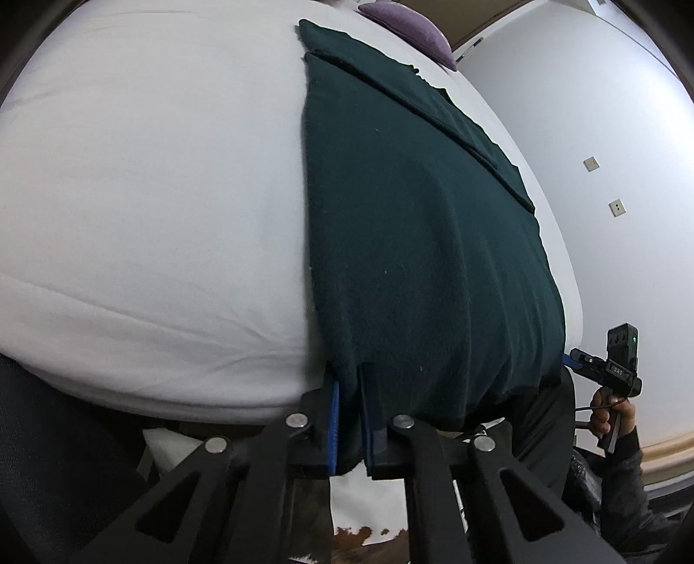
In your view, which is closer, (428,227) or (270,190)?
(270,190)

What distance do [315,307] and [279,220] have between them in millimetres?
50

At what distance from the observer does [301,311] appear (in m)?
0.13

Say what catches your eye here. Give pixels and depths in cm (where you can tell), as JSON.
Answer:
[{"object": "white wall", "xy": [607, 129]}, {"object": "white bed", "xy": [152, 195], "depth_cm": 9.5}, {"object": "dark green garment", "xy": [416, 226], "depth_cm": 17.2}, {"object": "purple pillow", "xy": [407, 26]}]

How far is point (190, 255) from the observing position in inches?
4.02

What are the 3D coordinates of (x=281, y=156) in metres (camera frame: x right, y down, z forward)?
(-0.040, -0.088, 0.145)

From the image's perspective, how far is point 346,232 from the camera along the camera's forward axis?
15.1cm

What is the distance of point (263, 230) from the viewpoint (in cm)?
12.7

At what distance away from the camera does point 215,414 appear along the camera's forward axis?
0.10 metres

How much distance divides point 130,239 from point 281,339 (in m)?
0.09

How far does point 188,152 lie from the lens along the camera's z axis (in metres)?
0.11

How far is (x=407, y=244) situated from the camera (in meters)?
0.17

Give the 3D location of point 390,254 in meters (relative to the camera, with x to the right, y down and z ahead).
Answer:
(0.027, -0.027, 0.158)

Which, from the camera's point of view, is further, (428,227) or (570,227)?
(570,227)

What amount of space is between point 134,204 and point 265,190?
0.234 ft

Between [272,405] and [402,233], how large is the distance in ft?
0.42

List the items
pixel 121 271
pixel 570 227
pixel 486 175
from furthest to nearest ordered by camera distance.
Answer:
pixel 570 227, pixel 486 175, pixel 121 271

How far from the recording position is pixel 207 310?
0.10m
